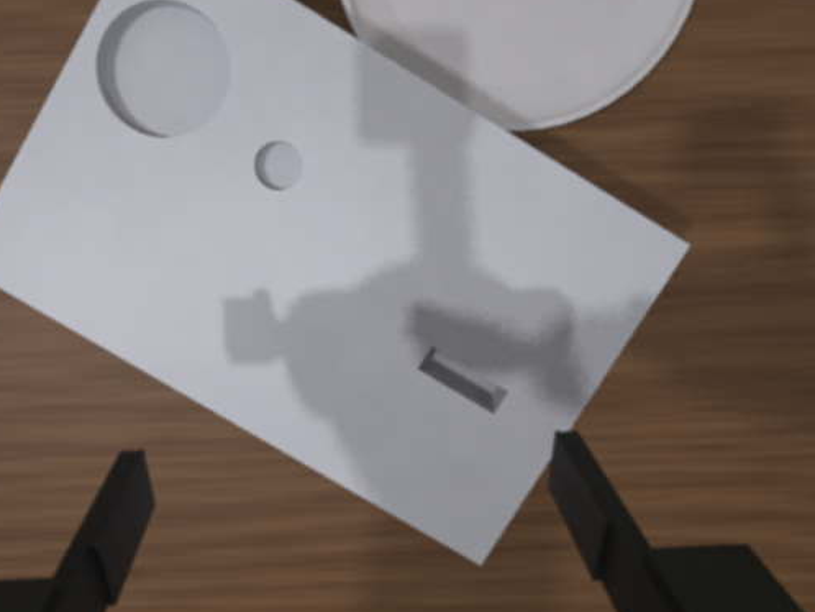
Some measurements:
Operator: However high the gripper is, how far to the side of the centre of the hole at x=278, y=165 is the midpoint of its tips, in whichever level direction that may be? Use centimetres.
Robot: 7 cm
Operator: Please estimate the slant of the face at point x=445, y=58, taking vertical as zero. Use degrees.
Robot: 89°
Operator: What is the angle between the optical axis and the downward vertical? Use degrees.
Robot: 10°
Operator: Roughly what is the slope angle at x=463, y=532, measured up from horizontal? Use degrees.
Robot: 0°
